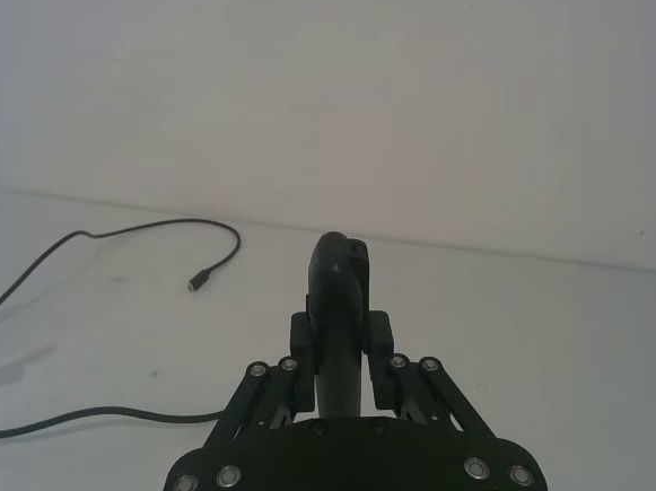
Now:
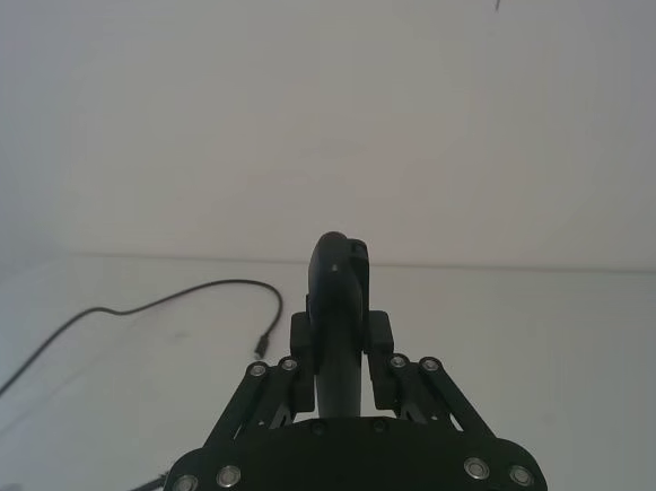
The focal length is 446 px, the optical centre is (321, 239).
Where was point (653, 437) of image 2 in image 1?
[578, 412]
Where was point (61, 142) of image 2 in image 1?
[8, 63]
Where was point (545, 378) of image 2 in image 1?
[486, 352]
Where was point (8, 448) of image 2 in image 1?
out of view
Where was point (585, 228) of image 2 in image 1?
[540, 215]
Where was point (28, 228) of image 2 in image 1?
out of view
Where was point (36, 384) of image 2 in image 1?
out of view
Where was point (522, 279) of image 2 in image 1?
[475, 258]
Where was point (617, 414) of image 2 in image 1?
[548, 389]
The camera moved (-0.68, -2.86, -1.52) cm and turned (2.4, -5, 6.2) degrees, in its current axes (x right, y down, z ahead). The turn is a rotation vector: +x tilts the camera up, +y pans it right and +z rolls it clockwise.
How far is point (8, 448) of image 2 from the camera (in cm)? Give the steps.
Same point in image 1: out of view, so can't triangulate
Depth ≈ 44.3 cm
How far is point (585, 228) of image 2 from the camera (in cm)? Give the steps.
Same point in image 1: (540, 215)
Lens distortion: small
Corrected for the turn = (540, 215) rotated by (-2.4, 5, -6.2) degrees = (587, 206)
Shift in y = 206 - 228 = -22 px
Pixels from centre = 206 - 239 = -33 px
Depth = (focal length * move down - pixels from centre * move ahead) / shift = (446 * (-2.86) - (-33) * (-1.52)) / (-22) = (-1275.56 - 50.16) / (-22) = -1325.72 / (-22) = 60.3 cm
